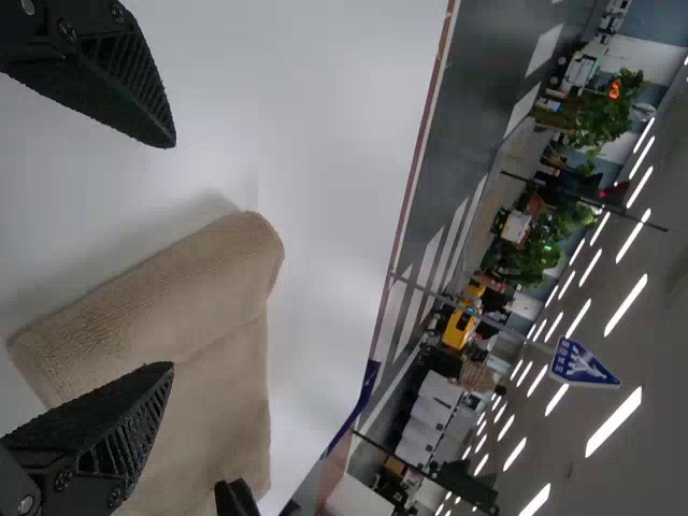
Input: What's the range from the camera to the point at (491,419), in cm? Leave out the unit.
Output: 988.6
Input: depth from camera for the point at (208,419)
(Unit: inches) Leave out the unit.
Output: 15.8
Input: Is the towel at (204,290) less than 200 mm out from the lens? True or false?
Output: false
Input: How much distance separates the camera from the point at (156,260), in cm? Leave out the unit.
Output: 28.4
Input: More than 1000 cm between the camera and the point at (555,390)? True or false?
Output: false
